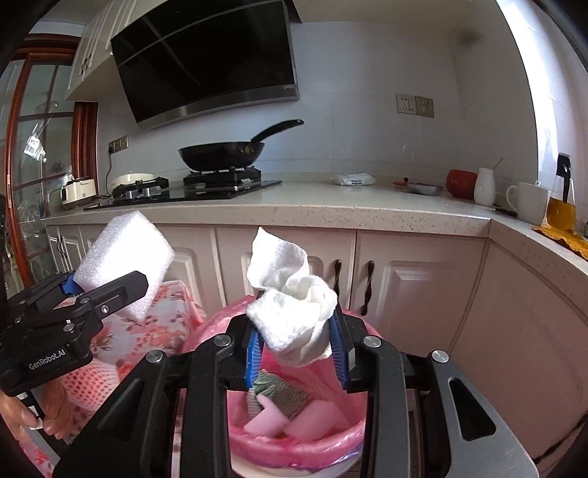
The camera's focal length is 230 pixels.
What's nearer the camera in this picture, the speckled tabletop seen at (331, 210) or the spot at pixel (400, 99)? the speckled tabletop seen at (331, 210)
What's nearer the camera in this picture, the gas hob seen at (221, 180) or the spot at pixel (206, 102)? the gas hob seen at (221, 180)
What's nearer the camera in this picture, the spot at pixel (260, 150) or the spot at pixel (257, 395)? the spot at pixel (257, 395)
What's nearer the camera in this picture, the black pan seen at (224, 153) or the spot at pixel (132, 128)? the black pan seen at (224, 153)
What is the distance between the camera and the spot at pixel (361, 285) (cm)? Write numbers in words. forty-five centimetres
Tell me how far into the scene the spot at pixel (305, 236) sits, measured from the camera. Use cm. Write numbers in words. forty-four centimetres
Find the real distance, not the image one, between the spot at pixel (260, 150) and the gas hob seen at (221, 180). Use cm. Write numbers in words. seventeen centimetres
